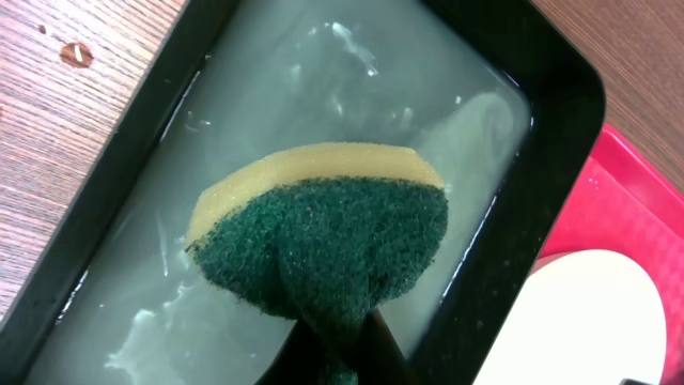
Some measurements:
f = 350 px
[INFO] depth order the spot at pixel (262, 95) vs the spot at pixel (546, 189) - farther: spot at pixel (546, 189)
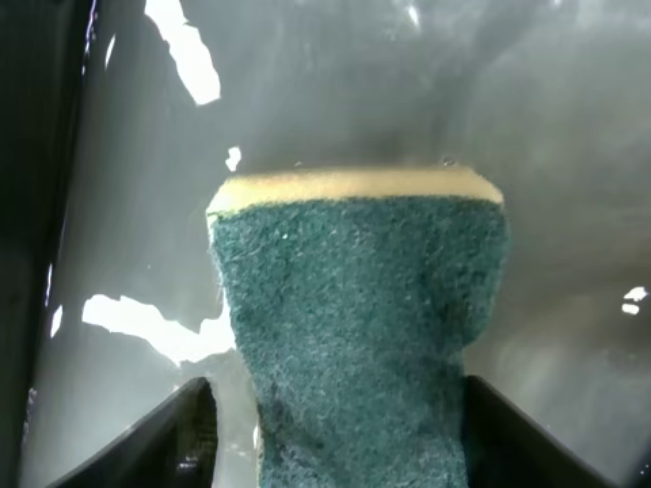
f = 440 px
[INFO] depth order the spot at pixel (501, 426) vs the spot at pixel (4, 293) - farther: spot at pixel (4, 293)
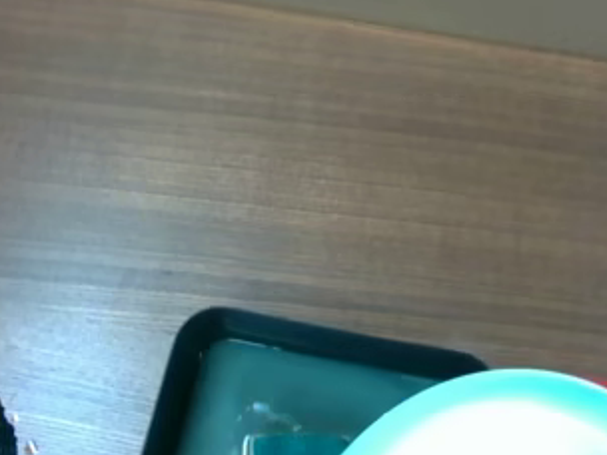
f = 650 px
[INFO] depth order the spot at pixel (114, 10) vs the spot at pixel (66, 284) - farther: spot at pixel (114, 10)
